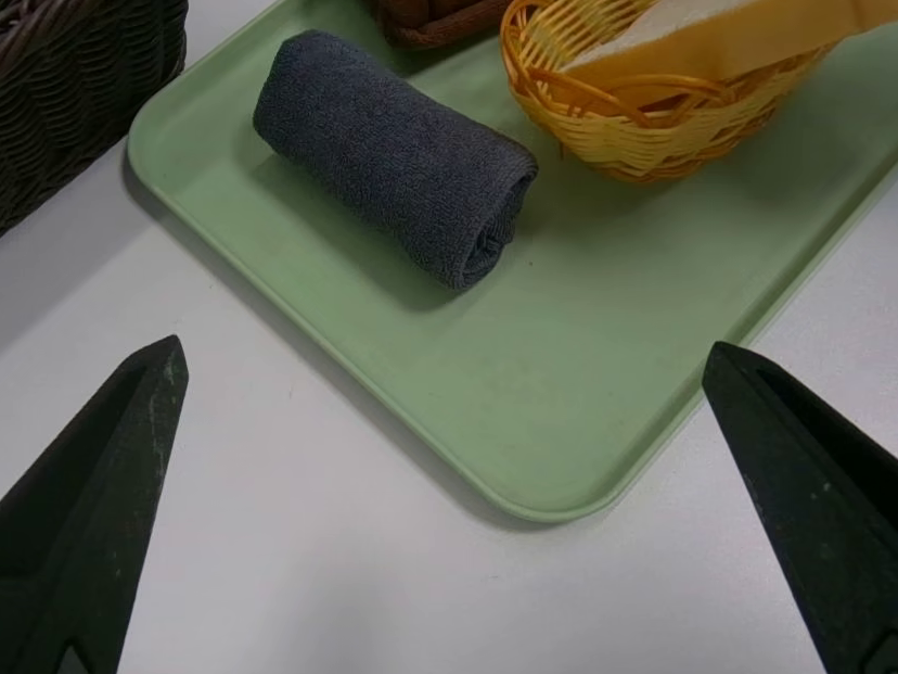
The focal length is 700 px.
Width of the dark grey towel please.

Close to 52 mm.

What's the span of the dark grey towel along its longest direction?

Estimated 117 mm.

What's the camera's distance to the dark grey towel?

Looks like 256 mm.

How much distance separates the camera from the small yellow wicker basket?

257 mm.

